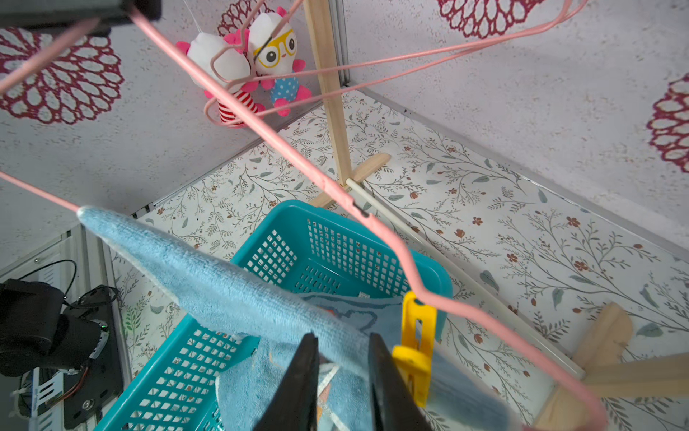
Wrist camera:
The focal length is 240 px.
(1) how far till the fingertips are even with the teal basket near 309,250
Options: 7.5in | 11.2in
Solution: 11.2in
(2) to reach the yellow clothespin near 412,370 the gripper should move how much each direction in its frame
Options: left 1.0in, down 0.0in, back 0.3in | right 1.0in, down 0.0in, back 0.3in
Solution: right 1.0in, down 0.0in, back 0.3in
(3) sideways move needed to align with the teal basket near 309,250?
Options: right 2.3in | left 2.3in
Solution: left 2.3in
